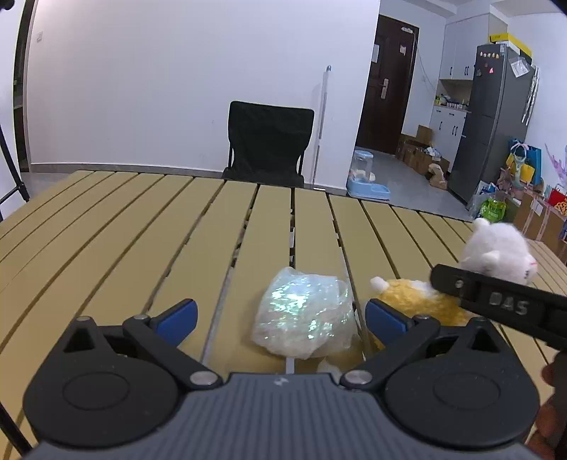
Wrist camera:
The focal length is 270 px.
Tell me the distance from the viewpoint to the spot at pixel (262, 171). [cm] No need to be exact. Answer in JSON. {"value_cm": 114}
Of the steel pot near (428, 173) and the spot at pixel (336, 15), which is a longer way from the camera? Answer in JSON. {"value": null}
Tell me how far it is between the spot at pixel (278, 36) and the spot at pixel (213, 29). [cm] No need to be exact. Answer in JSON. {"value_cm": 39}
Give a pixel on a plastic wad, and its distance along the optical axis in cm. Answer in JSON. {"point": [304, 316], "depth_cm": 15}
